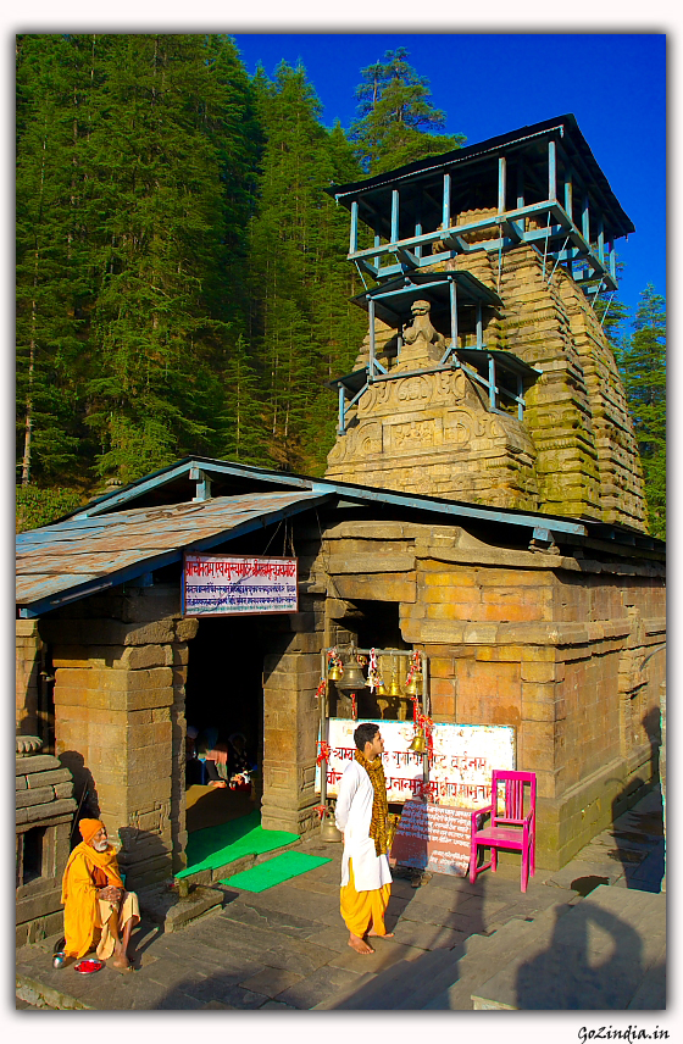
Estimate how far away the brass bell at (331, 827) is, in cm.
873.4
